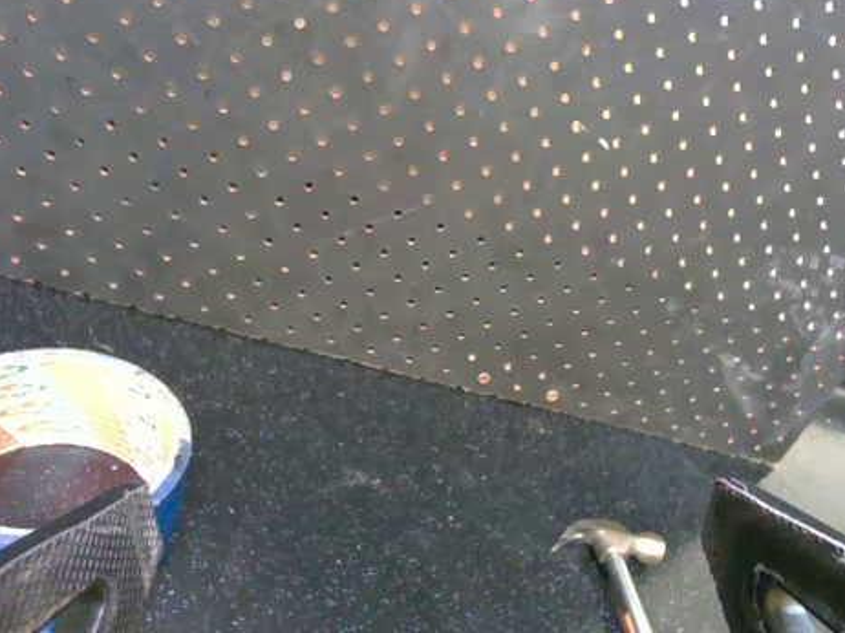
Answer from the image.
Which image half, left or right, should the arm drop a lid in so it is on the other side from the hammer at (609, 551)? left
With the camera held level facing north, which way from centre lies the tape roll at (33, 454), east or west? west
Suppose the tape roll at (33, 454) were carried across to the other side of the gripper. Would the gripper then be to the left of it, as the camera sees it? yes
